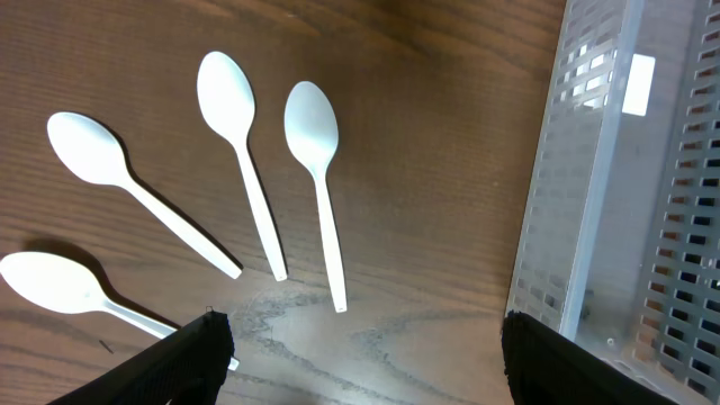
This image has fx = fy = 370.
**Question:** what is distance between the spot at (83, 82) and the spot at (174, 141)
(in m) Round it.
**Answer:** Approximately 0.07 meters

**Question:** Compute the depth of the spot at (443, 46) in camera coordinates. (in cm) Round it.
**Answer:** Approximately 27 centimeters

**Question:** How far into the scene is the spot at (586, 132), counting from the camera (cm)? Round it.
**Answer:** Approximately 21 centimeters

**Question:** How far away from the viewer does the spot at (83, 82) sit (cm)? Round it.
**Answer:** Approximately 25 centimeters

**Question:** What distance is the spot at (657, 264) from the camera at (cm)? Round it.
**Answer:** Approximately 28 centimeters

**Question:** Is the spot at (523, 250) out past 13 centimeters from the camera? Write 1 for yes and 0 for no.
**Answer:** 1

